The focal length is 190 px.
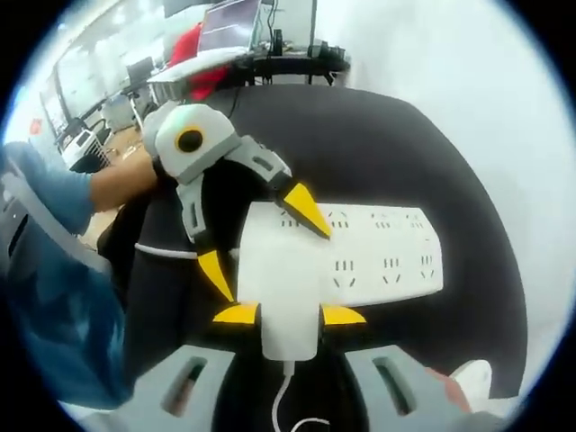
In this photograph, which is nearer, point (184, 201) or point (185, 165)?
point (185, 165)

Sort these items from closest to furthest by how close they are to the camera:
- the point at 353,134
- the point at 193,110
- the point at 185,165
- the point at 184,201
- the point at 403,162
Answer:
the point at 193,110 < the point at 185,165 < the point at 184,201 < the point at 403,162 < the point at 353,134

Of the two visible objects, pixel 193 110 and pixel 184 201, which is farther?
pixel 184 201

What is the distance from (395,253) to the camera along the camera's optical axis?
15.1 centimetres

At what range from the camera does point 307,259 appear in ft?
0.485

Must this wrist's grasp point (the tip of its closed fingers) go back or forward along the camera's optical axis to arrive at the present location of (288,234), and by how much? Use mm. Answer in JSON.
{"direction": "forward", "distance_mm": 32}

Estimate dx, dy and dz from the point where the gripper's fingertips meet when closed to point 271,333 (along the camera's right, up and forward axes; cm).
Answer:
(-2.4, -2.2, -1.8)

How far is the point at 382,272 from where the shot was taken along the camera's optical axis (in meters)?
0.144

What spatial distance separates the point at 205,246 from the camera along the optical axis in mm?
151

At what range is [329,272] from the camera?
14.4 centimetres

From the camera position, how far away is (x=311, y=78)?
126.5cm

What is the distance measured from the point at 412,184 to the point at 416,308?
0.618ft

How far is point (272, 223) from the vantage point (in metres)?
0.167

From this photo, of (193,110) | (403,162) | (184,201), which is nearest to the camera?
(193,110)

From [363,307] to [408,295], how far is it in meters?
0.044

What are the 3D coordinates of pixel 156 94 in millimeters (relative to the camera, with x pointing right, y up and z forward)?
(-1924, 1764, 1786)

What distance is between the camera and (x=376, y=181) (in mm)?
247

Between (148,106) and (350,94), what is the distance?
9.458 feet

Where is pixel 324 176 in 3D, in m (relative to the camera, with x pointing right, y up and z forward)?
(0.046, 0.054, 0.247)

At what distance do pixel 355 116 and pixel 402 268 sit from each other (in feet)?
1.156

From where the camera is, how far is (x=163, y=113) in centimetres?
12.7

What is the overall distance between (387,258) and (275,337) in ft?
0.368

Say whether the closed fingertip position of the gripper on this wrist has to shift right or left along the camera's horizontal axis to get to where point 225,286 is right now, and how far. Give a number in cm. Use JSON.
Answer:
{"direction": "left", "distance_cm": 6.4}

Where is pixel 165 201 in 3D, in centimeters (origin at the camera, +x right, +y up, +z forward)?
(-17.1, 2.2, 22.0)

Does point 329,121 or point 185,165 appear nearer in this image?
point 185,165

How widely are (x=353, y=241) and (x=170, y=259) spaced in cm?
18.8

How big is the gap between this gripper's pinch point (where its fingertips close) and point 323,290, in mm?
17
